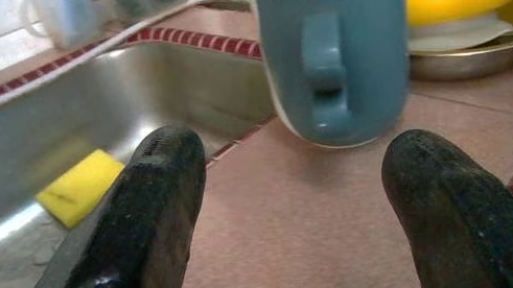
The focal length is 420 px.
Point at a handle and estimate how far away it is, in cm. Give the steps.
Location: (320, 39)
Opposite edges: (316, 15), (333, 132)
Span in the image = sqrt((333 - 316)^2 + (132 - 15)^2) = 118 px
True span ≈ 5.4 cm
Depth = focal length * true span / span in the image = 420 * 5.4 / 118 = 19.2 cm
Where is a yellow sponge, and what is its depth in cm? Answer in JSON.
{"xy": [74, 193], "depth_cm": 49.3}
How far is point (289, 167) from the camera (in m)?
0.238
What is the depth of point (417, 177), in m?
0.087
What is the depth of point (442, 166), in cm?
8.2
